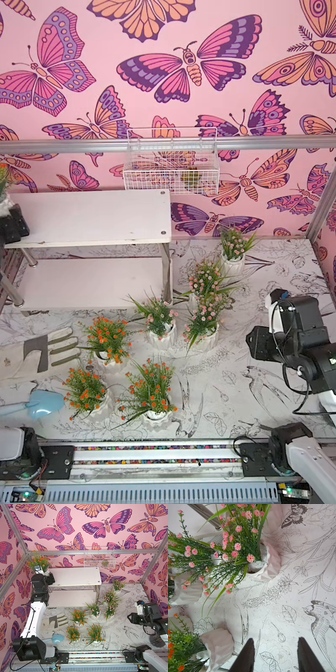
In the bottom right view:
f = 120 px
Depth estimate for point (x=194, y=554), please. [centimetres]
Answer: Roughly 24.7 centimetres from the viewpoint.
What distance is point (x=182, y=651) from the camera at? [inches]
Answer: Around 10.7 inches.
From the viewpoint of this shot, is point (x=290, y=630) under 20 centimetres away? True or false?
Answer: false
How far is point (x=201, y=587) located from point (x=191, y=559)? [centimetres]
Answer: approx 14.9 centimetres
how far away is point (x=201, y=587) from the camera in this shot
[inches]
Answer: About 17.5 inches from the camera.
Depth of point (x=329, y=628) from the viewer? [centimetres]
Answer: Around 25.3 centimetres.
